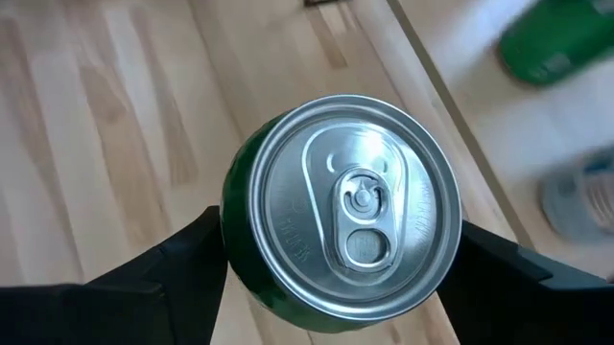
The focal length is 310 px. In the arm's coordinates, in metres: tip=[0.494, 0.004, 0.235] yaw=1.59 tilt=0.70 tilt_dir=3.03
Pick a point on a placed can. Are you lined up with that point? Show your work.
Placed can: at (342, 218)
Where the gripper would land, going straight down: (335, 221)
Gap right in the picture ≈ -0.006 m, after correcting for the viewing angle (in raw pixels, the point is right of the landing spot)
Gap up in the picture ≈ -0.007 m
Picture right, in the arm's axes = (cos(yaw), sin(yaw)) = (cos(1.59), sin(1.59)) = (-0.019, 1.000)
Picture up, in the arm's axes = (-sin(yaw), cos(yaw)) = (-1.000, -0.019)
Move = gap right × picture right + gap up × picture up = -0.006 × (-0.019, 1.000) + (-0.007) × (-1.000, -0.019) = (0.007, -0.006) m
New position = tip + move = (0.494, 0.004) + (0.007, -0.006) = (0.501, -0.002) m
Length of the move = √(0.007² + (-0.006)²) = 0.009 m
Lined up (within 0.02 m)? 0.009 < 0.02, so yes
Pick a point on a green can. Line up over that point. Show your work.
Green can: at (559, 37)
Where the gripper would land, going straight down: (335, 221)
Gap right in the picture ≈ 0.174 m
Gap up in the picture ≈ 0.140 m
Picture right, in the arm's axes = (cos(yaw), sin(yaw)) = (cos(1.59), sin(1.59)) = (-0.019, 1.000)
Picture up, in the arm's axes = (-sin(yaw), cos(yaw)) = (-1.000, -0.019)
Move = gap right × picture right + gap up × picture up = 0.174 × (-0.019, 1.000) + 0.140 × (-1.000, -0.019) = (-0.143, 0.171) m
New position = tip + move = (0.494, 0.004) + (-0.143, 0.171) = (0.351, 0.175) m
Length of the move = √((-0.143)² + 0.171²) = 0.223 m
Lined up to begin with (within 0.02 m)? 0.223 ≥ 0.02, so no
